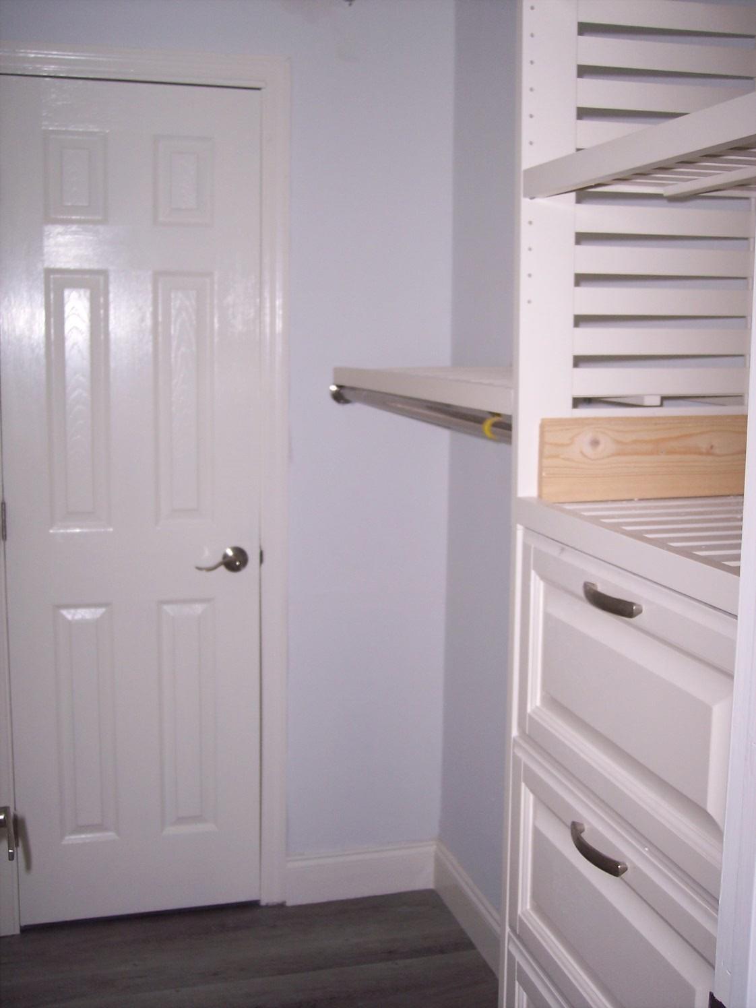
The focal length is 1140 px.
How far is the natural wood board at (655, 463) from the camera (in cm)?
150.9
